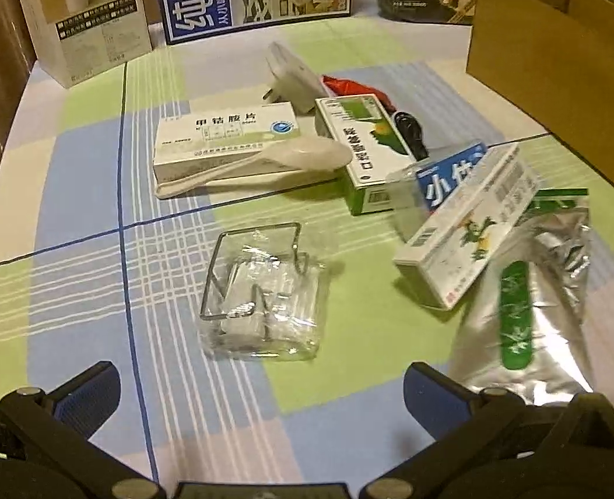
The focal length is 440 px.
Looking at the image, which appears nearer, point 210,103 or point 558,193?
point 558,193

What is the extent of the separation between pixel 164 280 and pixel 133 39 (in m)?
0.364

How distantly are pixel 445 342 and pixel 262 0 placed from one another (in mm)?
485

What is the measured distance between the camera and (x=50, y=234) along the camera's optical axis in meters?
0.286

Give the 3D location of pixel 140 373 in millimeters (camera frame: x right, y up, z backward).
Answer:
(-91, -69, -220)

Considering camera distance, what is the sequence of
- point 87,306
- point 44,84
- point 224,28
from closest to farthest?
1. point 87,306
2. point 44,84
3. point 224,28

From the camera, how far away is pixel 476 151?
27.5cm

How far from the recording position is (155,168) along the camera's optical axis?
0.303m

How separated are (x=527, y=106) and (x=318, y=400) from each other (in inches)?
14.71

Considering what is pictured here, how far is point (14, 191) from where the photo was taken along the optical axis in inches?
12.52

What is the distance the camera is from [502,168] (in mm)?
250

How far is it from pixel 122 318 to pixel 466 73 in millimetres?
449

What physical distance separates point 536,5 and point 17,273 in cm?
50.4

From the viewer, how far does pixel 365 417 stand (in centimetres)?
20.7

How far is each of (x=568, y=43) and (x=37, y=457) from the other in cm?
45.0

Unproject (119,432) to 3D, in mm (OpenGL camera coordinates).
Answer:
(-96, -96, -195)

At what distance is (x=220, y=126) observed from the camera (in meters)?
0.333

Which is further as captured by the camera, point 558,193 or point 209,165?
point 209,165

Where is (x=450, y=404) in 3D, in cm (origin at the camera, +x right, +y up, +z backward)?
(3.8, -4.0, -10.4)

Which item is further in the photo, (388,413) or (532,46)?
(532,46)

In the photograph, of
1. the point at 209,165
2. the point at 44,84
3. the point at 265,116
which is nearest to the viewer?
the point at 209,165

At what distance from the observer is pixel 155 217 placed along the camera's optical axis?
30.0 centimetres

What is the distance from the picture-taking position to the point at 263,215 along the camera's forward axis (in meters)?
0.303
